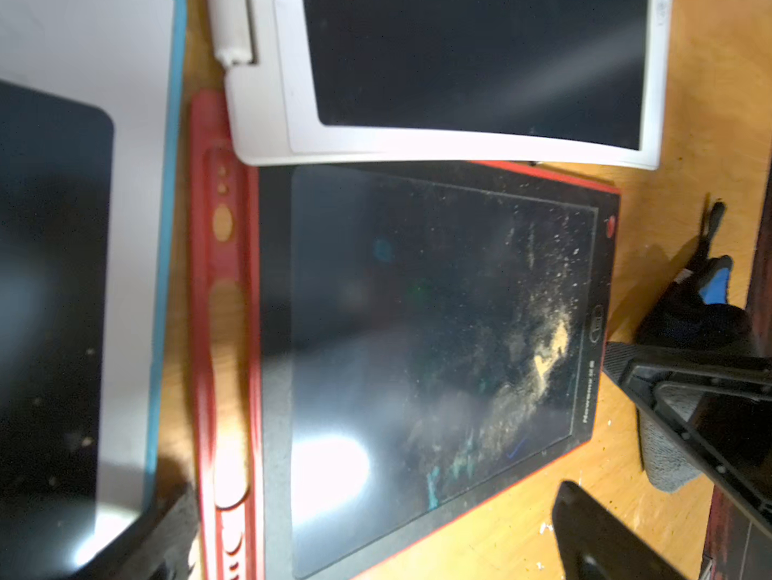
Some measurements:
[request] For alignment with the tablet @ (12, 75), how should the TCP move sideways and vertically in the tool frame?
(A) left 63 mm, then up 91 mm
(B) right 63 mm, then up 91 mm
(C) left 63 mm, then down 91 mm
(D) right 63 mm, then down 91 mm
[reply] A
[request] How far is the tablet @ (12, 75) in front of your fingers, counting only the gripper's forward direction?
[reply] 12 mm.
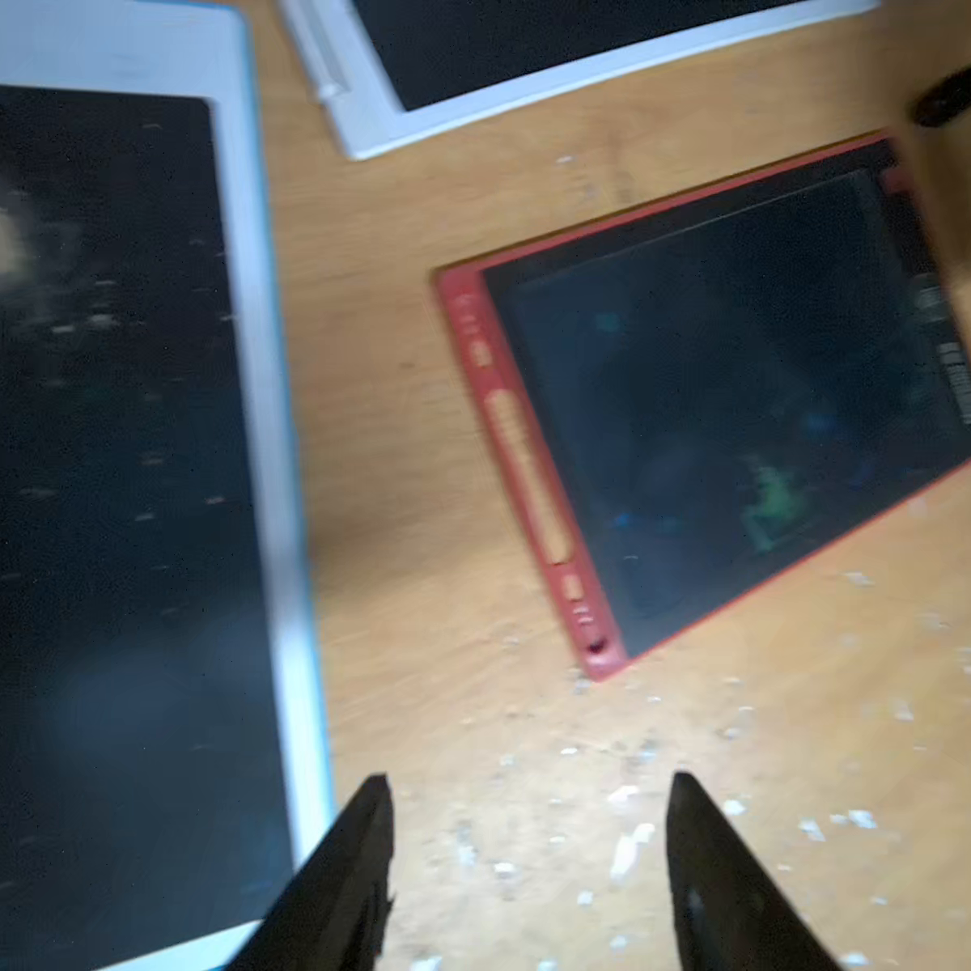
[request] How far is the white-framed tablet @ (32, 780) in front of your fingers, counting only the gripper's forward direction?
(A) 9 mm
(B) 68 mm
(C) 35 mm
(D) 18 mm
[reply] C
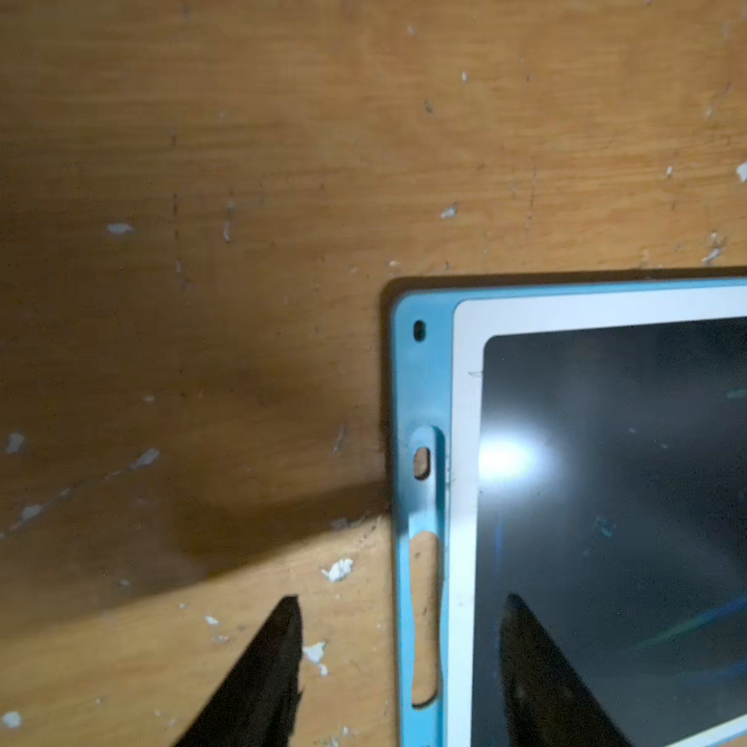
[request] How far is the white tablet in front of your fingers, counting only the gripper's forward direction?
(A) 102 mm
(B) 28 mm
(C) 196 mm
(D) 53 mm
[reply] D
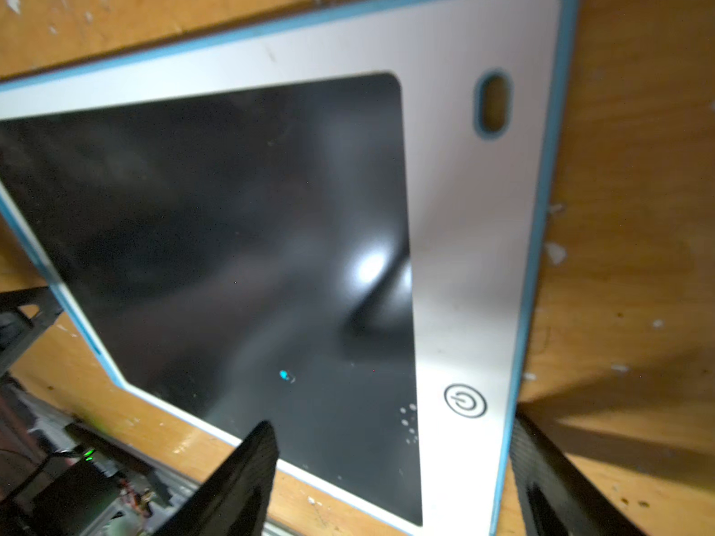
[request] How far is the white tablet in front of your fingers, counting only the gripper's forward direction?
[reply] 23 mm.
